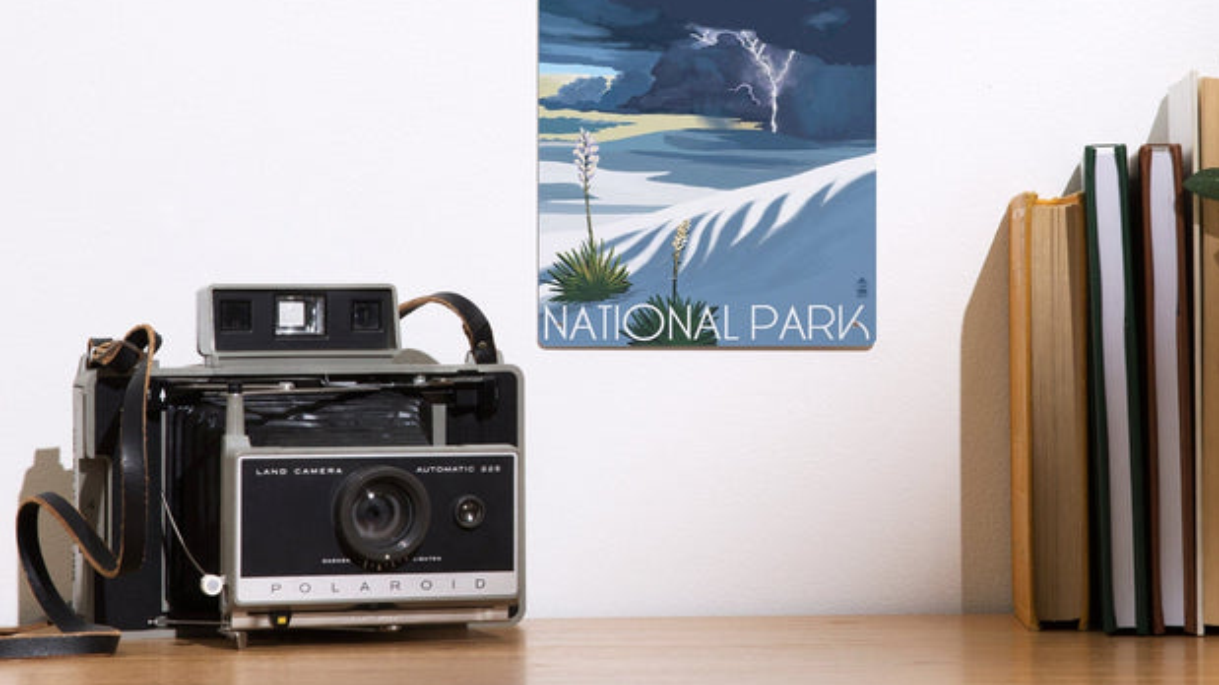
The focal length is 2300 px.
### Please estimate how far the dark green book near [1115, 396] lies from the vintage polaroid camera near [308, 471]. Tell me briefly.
Estimated: 13.7 inches.

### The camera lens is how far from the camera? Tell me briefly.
It's about 37.9 inches away.

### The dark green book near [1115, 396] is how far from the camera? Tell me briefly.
I'd say 39.4 inches.

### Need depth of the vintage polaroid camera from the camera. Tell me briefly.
Roughly 37.4 inches.

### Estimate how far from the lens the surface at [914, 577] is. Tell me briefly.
It's 43.1 inches away.

